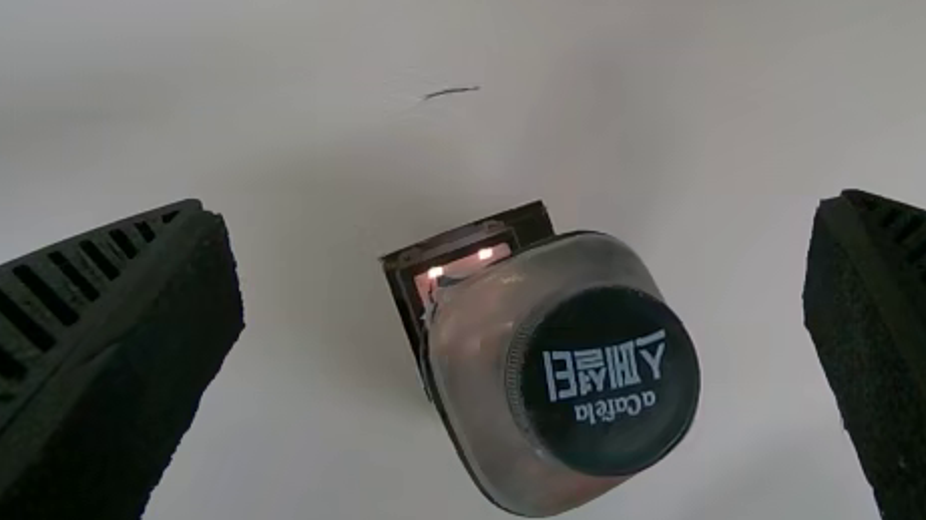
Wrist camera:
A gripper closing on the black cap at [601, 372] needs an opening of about 3.7 centimetres.
